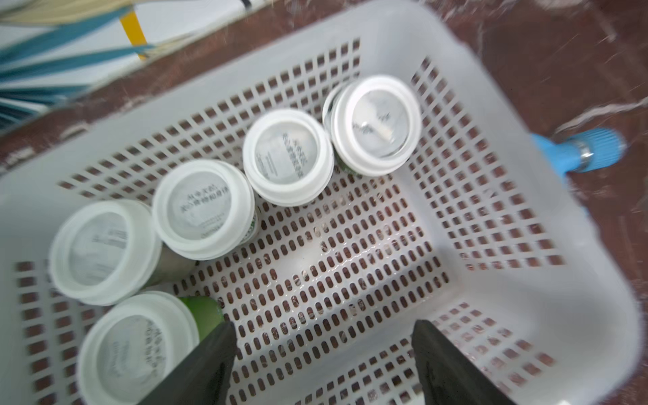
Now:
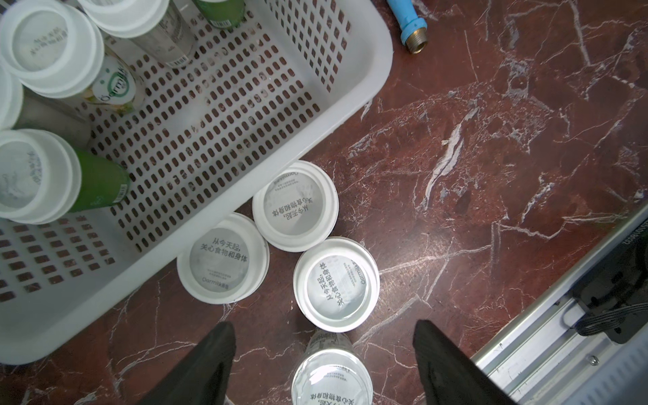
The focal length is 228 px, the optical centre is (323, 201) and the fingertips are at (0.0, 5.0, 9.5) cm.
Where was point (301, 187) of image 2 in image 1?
out of view
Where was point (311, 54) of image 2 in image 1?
[452, 221]
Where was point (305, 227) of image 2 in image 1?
out of view
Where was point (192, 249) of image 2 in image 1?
out of view
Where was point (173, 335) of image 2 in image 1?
out of view
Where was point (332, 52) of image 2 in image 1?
[492, 237]
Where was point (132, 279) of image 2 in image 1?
out of view
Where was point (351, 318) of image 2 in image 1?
out of view
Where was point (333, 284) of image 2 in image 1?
out of view
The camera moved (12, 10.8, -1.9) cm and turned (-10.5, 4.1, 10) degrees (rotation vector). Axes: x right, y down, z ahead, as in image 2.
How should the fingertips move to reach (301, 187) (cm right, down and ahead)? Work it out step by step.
Match in image 1: out of view, so can't triangulate
Depth: about 19.5 cm
Right of the camera = (x - centre x) * depth / focal length = (301 - 323) * 19.5 / 228 = -1.9 cm
Down from the camera = (y - centre y) * depth / focal length = (187 - 201) * 19.5 / 228 = -1.2 cm
From the fingertips = (right, down, depth) - fingertips = (-1.9, -1.2, 19.5) - (0.0, 5.0, 9.5) = (-1.9, -6.2, 10.0) cm
Is that point where the fingertips would close? no
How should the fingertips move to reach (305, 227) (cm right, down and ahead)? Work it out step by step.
Match in image 1: out of view, so can't triangulate
Depth: about 18.7 cm
Right of the camera = (x - centre x) * depth / focal length = (305 - 323) * 18.7 / 228 = -1.5 cm
Down from the camera = (y - centre y) * depth / focal length = (227 - 201) * 18.7 / 228 = 2.1 cm
From the fingertips = (right, down, depth) - fingertips = (-1.5, 2.1, 18.7) - (0.0, 5.0, 9.5) = (-1.5, -2.9, 9.2) cm
Is that point where the fingertips would close? no
